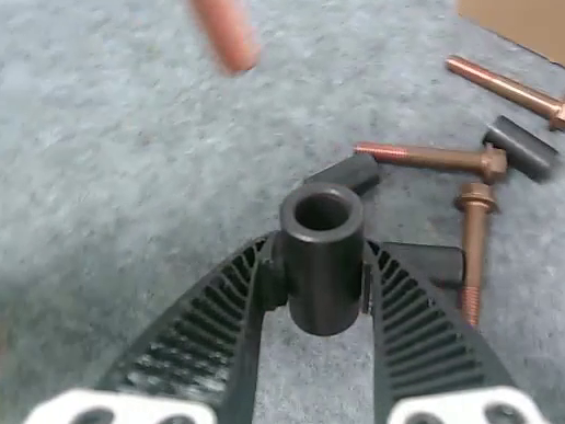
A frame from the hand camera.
Query: What's the actual width across the black sleeve (cm)?
Result: About 2.2 cm
Query: real length of the black sleeve (cm)?
Result: About 4.1 cm
Query: Tell me the distance between the camera and the black sleeve. (Unit: cm)
Result: About 11.4 cm
